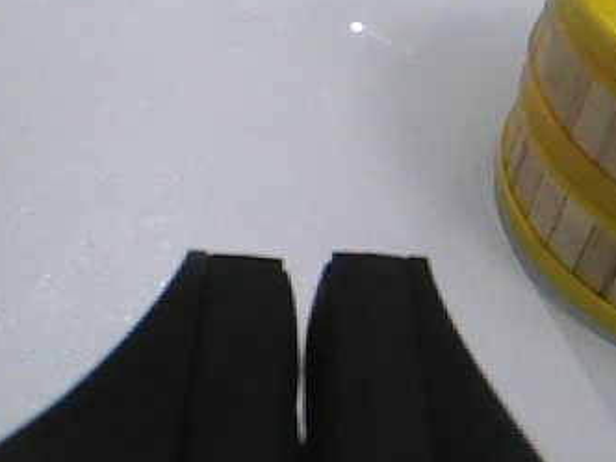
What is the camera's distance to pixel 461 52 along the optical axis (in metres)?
0.563

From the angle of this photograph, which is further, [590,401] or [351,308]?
[590,401]

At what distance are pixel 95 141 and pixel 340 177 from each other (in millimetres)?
132

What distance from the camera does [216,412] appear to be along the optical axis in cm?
8.5

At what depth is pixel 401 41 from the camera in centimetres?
56.5

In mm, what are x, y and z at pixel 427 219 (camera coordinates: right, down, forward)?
(61, -6, 467)

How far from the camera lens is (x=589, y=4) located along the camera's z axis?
36.7 cm

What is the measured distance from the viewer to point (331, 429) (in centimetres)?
8.4

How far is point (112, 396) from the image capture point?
0.084 meters

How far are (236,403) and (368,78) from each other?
0.466m

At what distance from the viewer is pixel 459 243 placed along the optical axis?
1.505 ft

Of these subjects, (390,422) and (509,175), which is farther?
(509,175)

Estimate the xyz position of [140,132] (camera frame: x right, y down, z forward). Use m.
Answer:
(-0.091, -0.053, 0.490)

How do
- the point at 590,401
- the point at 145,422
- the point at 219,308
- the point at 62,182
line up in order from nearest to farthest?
the point at 145,422
the point at 219,308
the point at 590,401
the point at 62,182

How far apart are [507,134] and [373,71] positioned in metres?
0.102

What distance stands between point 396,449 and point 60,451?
0.092 feet

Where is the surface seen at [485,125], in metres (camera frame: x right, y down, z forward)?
(0.102, -0.060, 0.519)

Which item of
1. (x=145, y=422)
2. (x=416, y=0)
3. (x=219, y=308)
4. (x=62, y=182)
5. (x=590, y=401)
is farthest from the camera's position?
(x=416, y=0)

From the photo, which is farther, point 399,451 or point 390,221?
point 390,221

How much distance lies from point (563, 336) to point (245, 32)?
26.5cm

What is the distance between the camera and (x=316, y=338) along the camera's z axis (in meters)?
0.103

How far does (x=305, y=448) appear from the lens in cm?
9.6

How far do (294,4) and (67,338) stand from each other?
0.278m
